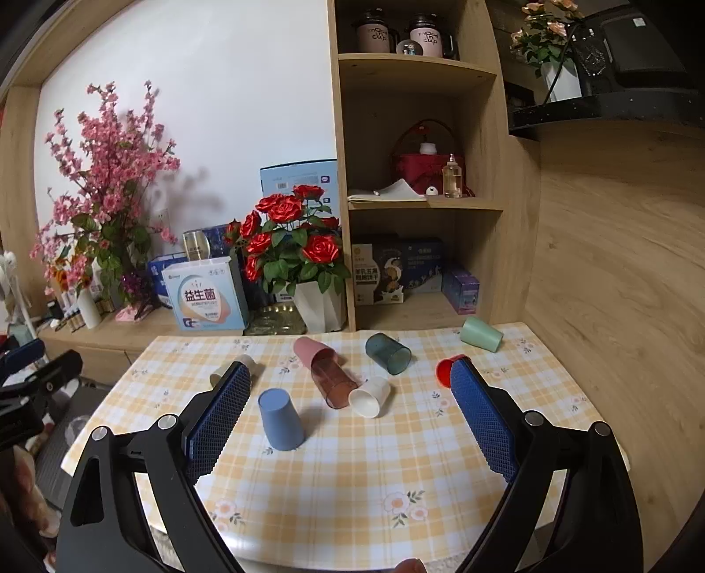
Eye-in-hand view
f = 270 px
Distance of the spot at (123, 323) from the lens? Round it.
Roughly 0.93 metres
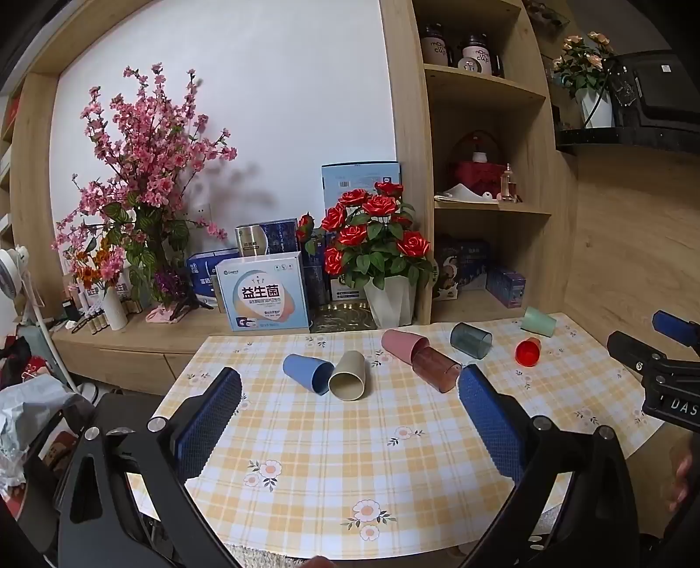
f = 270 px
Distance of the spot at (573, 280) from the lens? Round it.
Roughly 0.68 metres
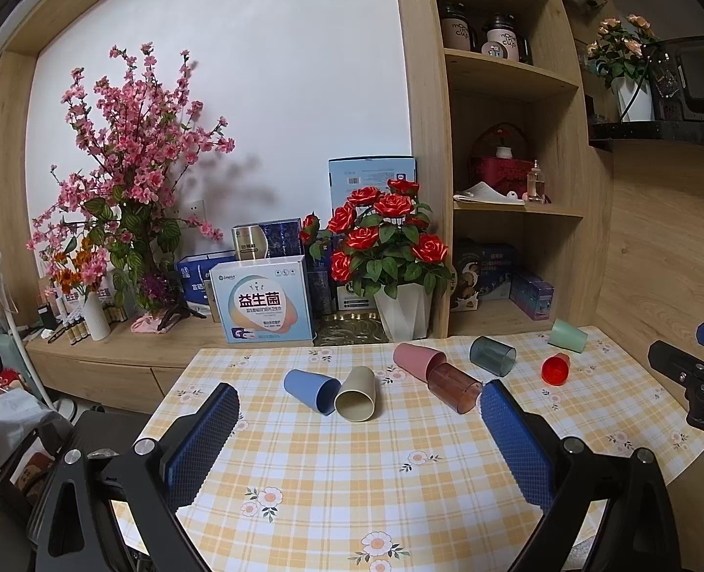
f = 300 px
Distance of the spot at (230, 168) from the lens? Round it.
Roughly 0.96 metres
